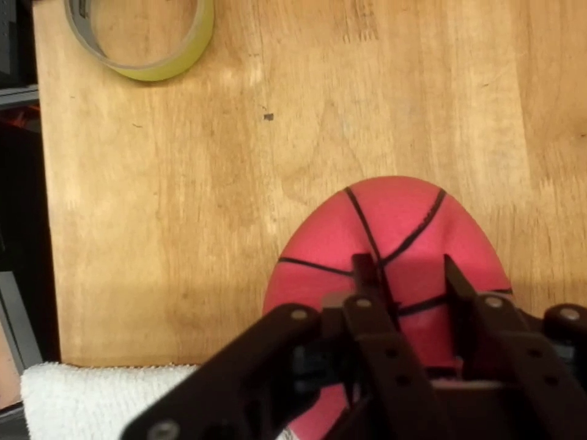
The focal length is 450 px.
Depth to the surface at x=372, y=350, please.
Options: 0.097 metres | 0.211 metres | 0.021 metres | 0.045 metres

0.097 metres

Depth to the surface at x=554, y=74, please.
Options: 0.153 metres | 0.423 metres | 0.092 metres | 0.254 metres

0.254 metres

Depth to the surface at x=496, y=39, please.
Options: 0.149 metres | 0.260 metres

0.260 metres

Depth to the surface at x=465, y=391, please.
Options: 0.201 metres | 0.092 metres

0.092 metres

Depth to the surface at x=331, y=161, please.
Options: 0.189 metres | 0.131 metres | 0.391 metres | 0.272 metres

0.272 metres

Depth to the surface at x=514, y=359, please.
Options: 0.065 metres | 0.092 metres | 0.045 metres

0.092 metres

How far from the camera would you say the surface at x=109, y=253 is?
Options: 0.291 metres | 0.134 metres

0.291 metres

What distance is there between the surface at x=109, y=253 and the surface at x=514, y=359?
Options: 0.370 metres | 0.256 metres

0.256 metres

